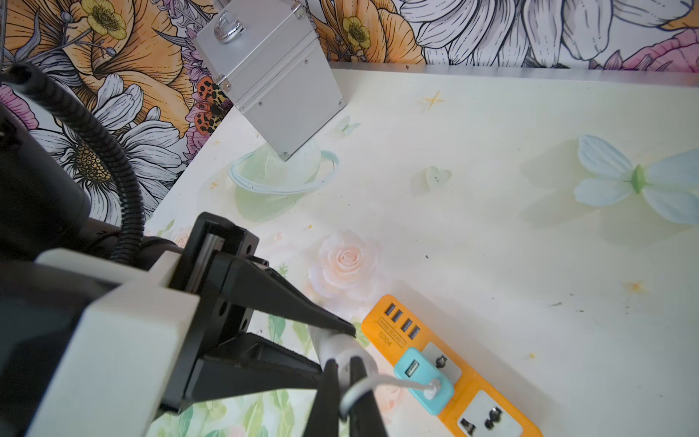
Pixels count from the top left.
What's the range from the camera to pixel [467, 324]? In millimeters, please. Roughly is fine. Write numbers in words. two hundred fifty-two millimetres
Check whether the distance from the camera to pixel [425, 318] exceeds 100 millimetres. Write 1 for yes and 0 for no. 1
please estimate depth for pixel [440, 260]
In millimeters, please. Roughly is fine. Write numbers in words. two hundred eighty-nine millimetres
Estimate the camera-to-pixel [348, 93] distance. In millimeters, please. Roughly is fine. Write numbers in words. four hundred eighty-one millimetres
